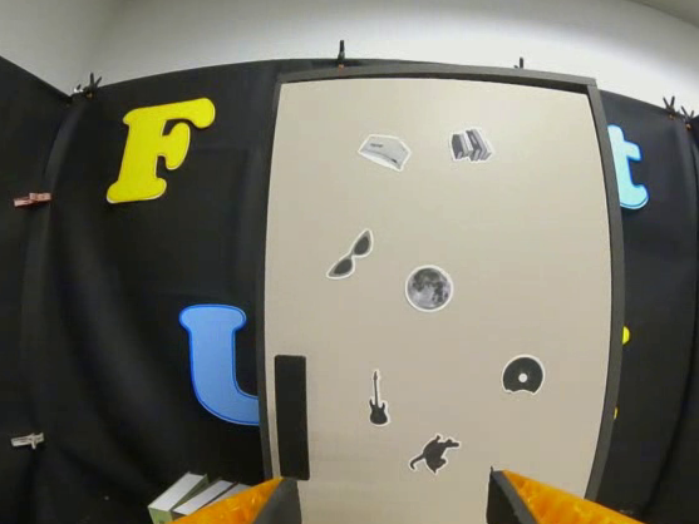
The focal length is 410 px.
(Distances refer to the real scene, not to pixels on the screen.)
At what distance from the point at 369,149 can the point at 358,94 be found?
0.262 feet

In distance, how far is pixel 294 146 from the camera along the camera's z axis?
1.351 ft

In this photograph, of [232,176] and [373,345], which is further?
[232,176]

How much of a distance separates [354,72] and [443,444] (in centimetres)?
45.6

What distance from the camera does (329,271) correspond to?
1.269ft

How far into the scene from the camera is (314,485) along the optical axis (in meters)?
0.360

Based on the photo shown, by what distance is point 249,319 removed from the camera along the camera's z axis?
2.809 ft

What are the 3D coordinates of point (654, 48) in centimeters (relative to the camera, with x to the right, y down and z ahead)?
(99.8, -90.4, 92.9)

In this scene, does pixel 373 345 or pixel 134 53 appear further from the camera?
pixel 134 53

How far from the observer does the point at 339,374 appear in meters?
0.373

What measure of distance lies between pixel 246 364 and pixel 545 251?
26.89 inches

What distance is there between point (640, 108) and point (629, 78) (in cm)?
14.6

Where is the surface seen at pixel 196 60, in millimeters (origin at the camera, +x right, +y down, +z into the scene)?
(-460, -690, 1019)

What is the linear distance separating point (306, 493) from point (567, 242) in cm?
39.0

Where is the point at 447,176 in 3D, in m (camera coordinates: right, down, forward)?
(0.091, -0.096, 0.378)

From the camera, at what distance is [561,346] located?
335 millimetres

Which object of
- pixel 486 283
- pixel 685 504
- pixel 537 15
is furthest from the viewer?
pixel 537 15

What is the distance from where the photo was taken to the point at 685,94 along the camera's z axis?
883mm

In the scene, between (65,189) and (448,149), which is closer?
(448,149)

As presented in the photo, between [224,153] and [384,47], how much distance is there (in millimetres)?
535

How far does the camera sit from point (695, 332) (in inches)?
30.77

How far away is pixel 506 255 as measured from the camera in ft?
1.173

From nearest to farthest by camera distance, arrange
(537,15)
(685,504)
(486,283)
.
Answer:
1. (486,283)
2. (685,504)
3. (537,15)
